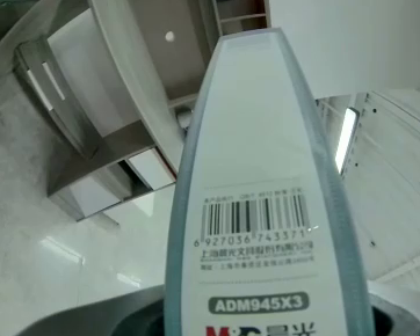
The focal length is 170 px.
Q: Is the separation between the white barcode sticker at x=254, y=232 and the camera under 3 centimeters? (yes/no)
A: No.
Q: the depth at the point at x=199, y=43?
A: 85.2 centimeters from the camera.
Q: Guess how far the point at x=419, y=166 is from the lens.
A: Maybe 103.7 centimeters.
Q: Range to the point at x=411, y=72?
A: The point at x=411, y=72 sits about 81.1 centimeters away.
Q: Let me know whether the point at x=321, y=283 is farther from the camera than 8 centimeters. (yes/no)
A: No.
